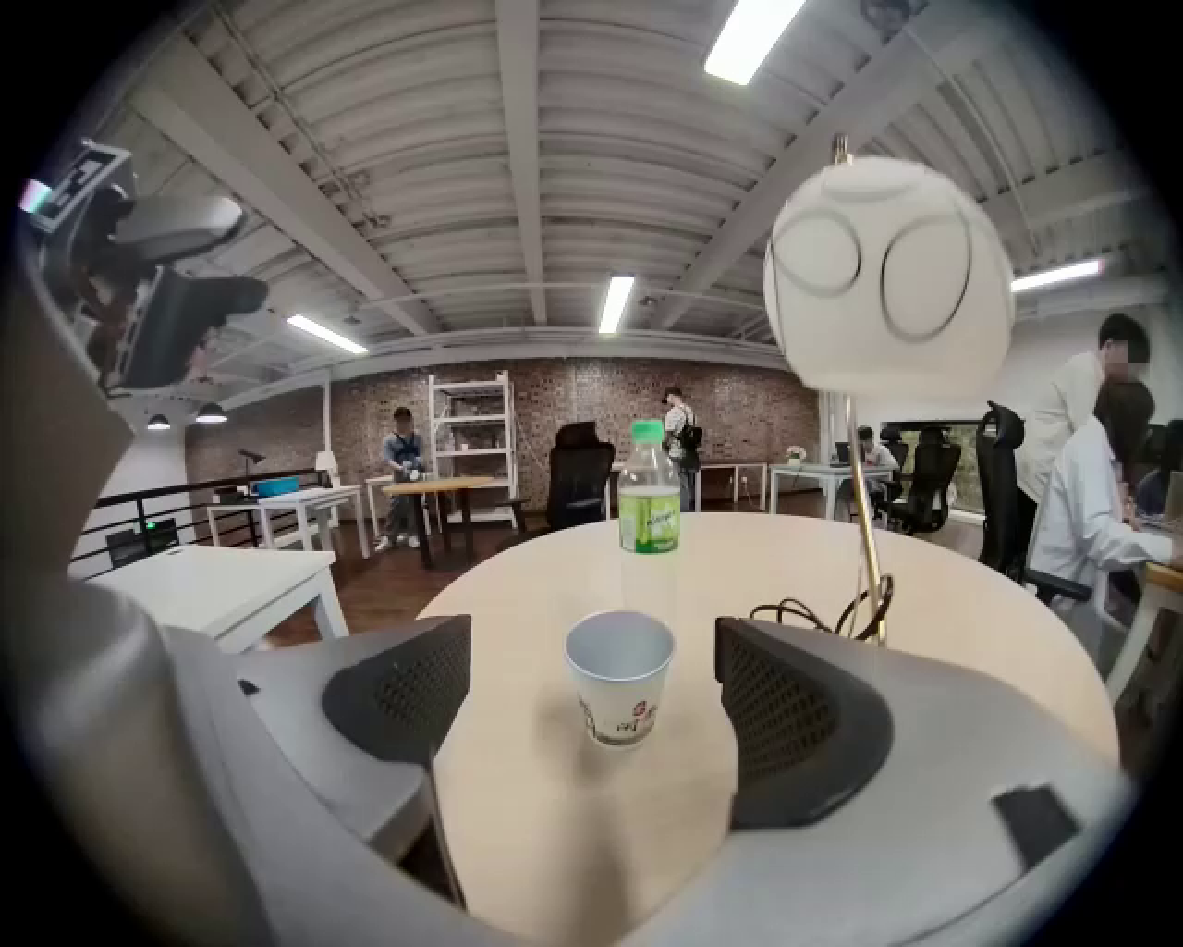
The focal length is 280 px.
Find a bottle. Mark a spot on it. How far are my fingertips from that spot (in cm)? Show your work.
Where the fingertips would meet: pixel (576, 613), depth ≈ 10.7 cm
Bottle: pixel (651, 491), depth ≈ 24.2 cm
Forward = object depth - fingertip depth = 24.2 - 10.7 = 13.5 cm
Right of the fingertips ≈ 5.7 cm
Down from the fingertips ≈ -4.5 cm
Distance = √(forward² + right² + down²) = √(13.5² + 5.7² + (-4.5)²) = 15.3 cm
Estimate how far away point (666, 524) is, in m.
0.242
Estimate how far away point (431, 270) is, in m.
2.363
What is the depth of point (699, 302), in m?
3.287
